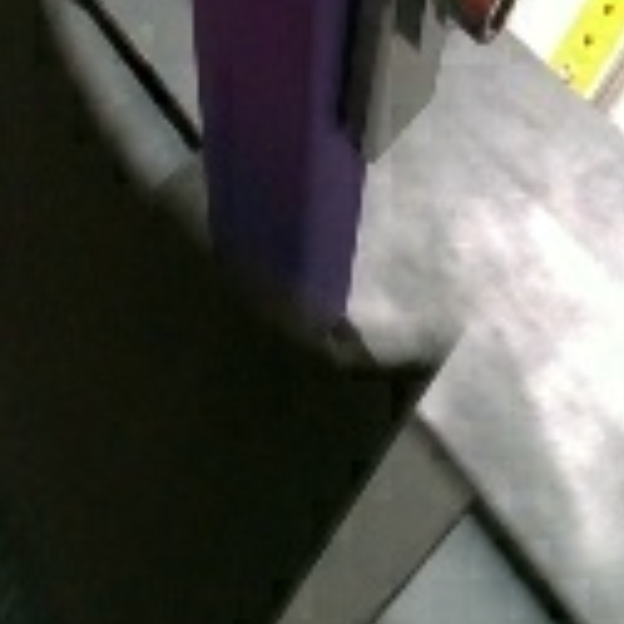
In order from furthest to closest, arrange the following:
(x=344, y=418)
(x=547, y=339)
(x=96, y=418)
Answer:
1. (x=547, y=339)
2. (x=96, y=418)
3. (x=344, y=418)

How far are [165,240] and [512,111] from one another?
345 millimetres

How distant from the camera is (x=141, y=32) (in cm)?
44.0

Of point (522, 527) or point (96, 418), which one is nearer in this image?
point (96, 418)

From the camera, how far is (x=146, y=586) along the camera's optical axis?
0.436 feet

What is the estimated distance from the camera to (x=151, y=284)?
0.442 feet

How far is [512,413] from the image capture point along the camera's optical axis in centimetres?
35.4

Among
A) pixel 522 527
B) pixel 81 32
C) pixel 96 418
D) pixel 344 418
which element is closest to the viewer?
pixel 344 418

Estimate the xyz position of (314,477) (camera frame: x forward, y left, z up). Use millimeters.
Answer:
(120, 0, -18)

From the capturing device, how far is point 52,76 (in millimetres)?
148

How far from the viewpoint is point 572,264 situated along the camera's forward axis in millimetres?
396

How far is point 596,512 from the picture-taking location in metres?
0.339

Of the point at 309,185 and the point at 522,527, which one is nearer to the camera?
the point at 309,185

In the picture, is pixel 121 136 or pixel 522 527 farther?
pixel 522 527

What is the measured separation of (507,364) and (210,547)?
0.260 metres

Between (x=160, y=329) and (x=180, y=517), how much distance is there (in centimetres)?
2.4

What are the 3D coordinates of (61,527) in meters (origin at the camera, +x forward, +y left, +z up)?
(0.142, 0.045, -0.029)

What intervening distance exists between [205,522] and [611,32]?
46.3 cm

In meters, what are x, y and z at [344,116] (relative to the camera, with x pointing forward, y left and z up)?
(0.133, -0.005, 0.025)

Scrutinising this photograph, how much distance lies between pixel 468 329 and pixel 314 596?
0.645 ft

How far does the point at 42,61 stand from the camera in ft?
0.491

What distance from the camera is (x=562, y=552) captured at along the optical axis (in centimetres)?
33.0
